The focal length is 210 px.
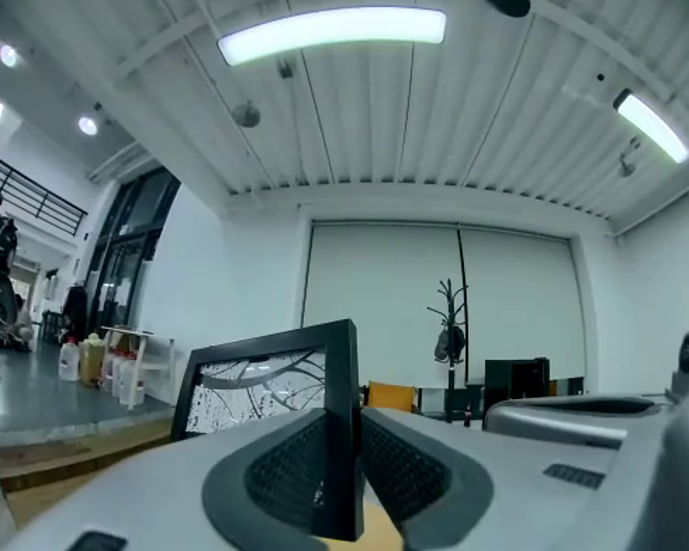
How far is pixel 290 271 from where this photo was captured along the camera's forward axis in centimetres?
223.6

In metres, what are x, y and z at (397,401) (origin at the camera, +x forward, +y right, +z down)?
(1.577, 0.453, 1.055)

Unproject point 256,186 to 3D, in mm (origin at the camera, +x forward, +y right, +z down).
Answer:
(2531, -1091, -1146)

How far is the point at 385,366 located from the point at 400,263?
1111mm

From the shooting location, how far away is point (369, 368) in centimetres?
196.6

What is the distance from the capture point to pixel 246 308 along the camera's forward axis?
2.148 metres

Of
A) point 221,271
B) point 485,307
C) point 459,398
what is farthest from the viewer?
point 221,271

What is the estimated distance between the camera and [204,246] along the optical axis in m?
2.513

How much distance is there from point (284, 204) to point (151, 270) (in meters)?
2.265

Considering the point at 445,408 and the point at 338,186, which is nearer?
the point at 445,408

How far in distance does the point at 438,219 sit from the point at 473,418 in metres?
2.221

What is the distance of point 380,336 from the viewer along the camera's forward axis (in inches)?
81.51

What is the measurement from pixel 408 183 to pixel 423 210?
35.0cm

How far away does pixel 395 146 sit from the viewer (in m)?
1.955

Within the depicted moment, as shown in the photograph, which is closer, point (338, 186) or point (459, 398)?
point (459, 398)

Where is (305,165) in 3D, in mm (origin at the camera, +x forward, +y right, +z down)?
(2213, -411, -1204)

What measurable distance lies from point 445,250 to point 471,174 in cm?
91.2

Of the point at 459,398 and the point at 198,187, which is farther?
the point at 198,187

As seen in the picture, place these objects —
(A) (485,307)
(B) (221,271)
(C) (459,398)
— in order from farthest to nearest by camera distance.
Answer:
(B) (221,271), (A) (485,307), (C) (459,398)

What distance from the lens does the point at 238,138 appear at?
6.055 feet

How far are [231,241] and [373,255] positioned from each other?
173.1 centimetres

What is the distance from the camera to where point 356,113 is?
165.6cm

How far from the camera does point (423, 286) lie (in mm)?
2205
